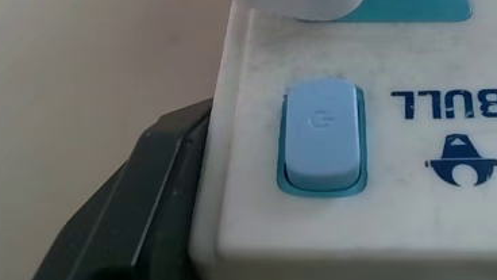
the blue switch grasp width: 1.2 cm
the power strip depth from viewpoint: 7.5 cm
